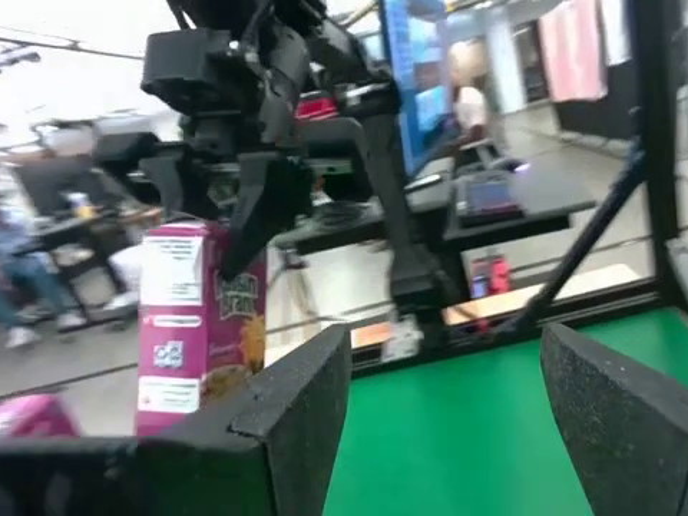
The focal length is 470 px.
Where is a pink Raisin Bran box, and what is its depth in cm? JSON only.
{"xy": [202, 310], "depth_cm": 24.9}
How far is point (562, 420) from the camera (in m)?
0.095
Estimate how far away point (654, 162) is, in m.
0.614
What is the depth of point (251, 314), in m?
0.292
